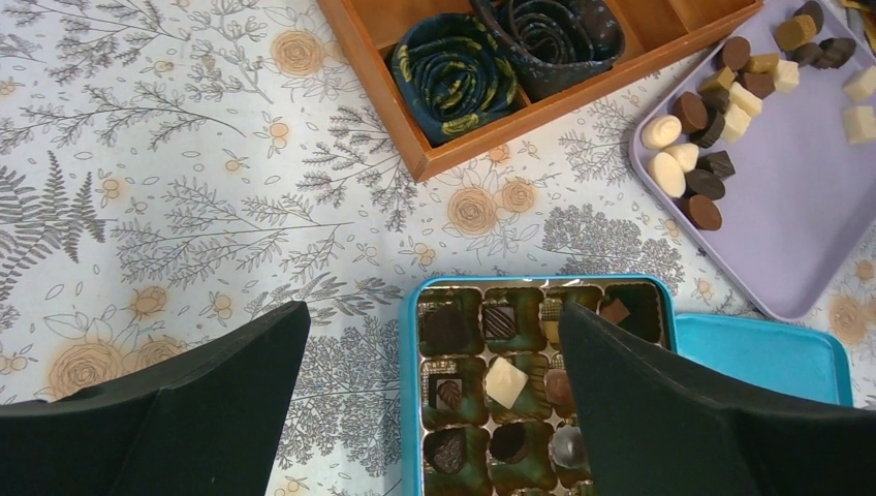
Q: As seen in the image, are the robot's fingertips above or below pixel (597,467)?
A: The robot's fingertips appear above pixel (597,467) in the image.
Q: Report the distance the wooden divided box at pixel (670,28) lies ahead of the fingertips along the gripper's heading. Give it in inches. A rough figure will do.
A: Approx. 12 in.
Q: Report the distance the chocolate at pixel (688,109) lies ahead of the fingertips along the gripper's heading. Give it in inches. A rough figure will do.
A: Approx. 10 in.
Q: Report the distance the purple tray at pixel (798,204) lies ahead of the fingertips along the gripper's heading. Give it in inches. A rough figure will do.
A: Approx. 9 in.
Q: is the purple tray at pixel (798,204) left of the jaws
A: no
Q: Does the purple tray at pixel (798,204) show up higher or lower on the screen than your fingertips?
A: In the photo, the purple tray at pixel (798,204) appears higher than the fingertips.
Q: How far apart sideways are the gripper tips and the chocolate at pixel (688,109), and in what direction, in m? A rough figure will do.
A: Around 0.22 m to the right.
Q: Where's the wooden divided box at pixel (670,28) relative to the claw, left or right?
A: Right, as far as I can tell.
